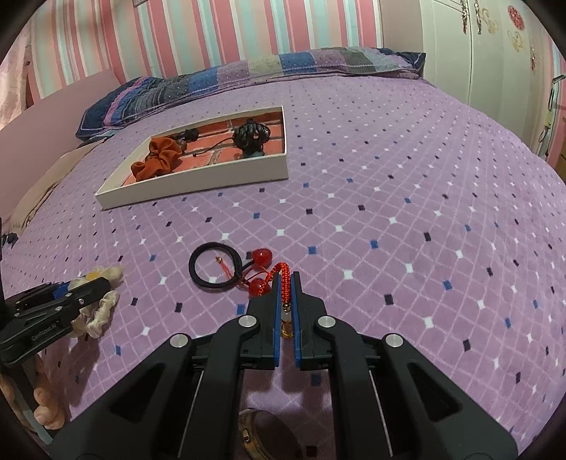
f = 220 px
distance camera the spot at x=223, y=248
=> The distance between the lens and the spot at x=223, y=248 is 18.7 cm.
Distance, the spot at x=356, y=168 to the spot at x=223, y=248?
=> The direct distance between the spot at x=356, y=168 and the spot at x=223, y=248 works out to 18.9 cm.
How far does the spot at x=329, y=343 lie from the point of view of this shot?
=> Measured from the camera, the spot at x=329, y=343 is 6.5 cm away.
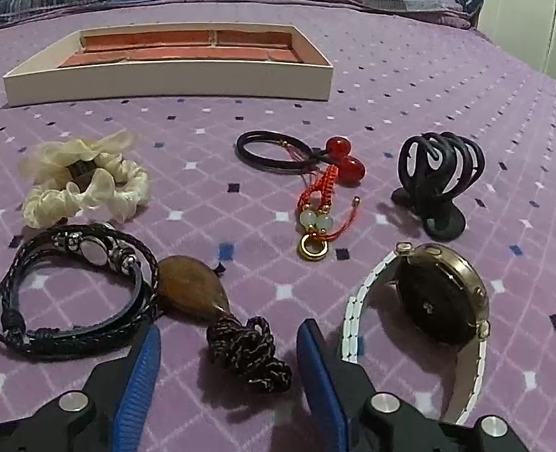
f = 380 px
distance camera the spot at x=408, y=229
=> The distance between the lens and the spot at x=408, y=229 is 19.3 cm.
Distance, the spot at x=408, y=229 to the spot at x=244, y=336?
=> The direct distance between the spot at x=408, y=229 and the spot at x=244, y=336 works out to 11.8 cm.
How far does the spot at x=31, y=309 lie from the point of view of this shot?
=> Measured from the camera, the spot at x=31, y=309 is 12.8 cm away.
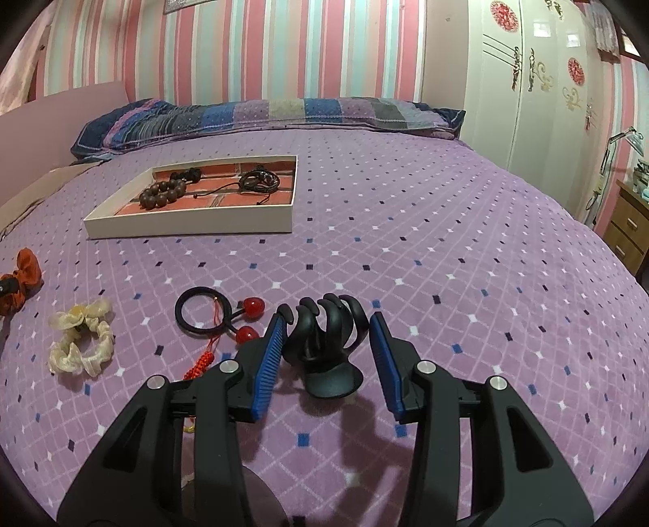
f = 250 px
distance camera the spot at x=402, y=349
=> The distance between the lens and the spot at x=402, y=349 is 8.4 cm.
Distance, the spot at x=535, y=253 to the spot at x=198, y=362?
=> The direct distance between the spot at x=535, y=253 and the spot at x=198, y=362 works out to 39.7 cm.
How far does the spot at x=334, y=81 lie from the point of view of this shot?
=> Measured from the camera, the spot at x=334, y=81 is 138.0 cm away.
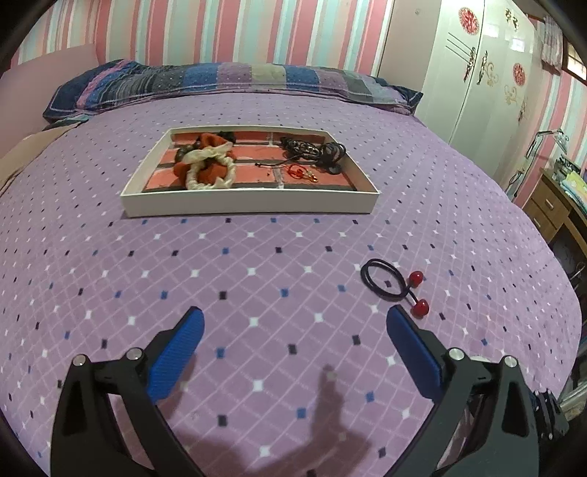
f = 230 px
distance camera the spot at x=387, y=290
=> The distance between the lens and the spot at x=387, y=290 is 20.7 cm.
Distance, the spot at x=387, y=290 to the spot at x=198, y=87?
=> The direct distance between the spot at x=387, y=290 and the spot at x=198, y=87 works out to 107.2 cm.
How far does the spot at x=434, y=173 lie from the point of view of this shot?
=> Measured from the camera, the spot at x=434, y=173 is 46.8 cm away.
